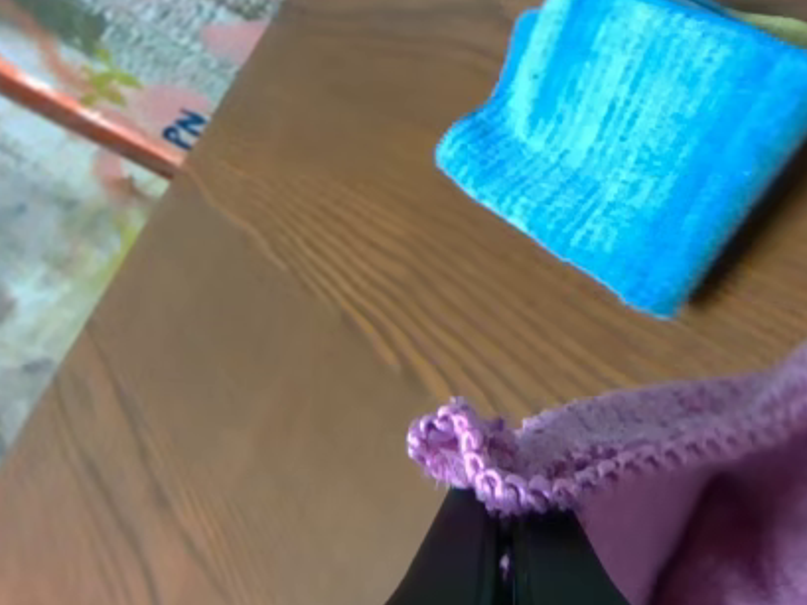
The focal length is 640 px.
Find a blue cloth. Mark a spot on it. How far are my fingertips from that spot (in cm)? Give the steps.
Where the fingertips would meet: pixel (491, 509), depth ≈ 9.5 cm
Blue cloth: pixel (646, 119), depth ≈ 27.3 cm
Ahead = object depth − fingertip depth = 27.3 − 9.5 = 17.8 cm
Right of the fingertips ≈ 6.5 cm
Down from the fingertips ≈ -10.1 cm
Straight-line distance = √(ahead² + right² + down²) = √(17.8² + 6.5² + (-10.1)²) = 21.5 cm
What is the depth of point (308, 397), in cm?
42.2
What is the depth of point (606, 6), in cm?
29.5
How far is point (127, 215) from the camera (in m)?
0.893
